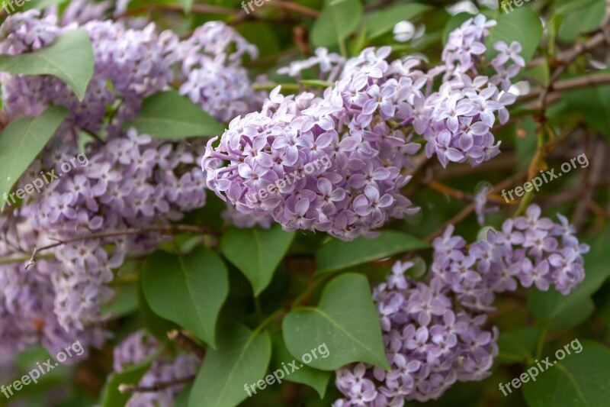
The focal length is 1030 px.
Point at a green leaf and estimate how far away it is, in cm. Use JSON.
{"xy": [364, 250], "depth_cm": 56.6}
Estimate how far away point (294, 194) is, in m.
0.47
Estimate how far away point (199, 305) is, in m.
0.55
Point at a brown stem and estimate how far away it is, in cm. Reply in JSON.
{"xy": [124, 234], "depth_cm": 55.1}
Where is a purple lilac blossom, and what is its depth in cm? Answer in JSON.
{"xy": [357, 137], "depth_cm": 48.1}
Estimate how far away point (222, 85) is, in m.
0.58
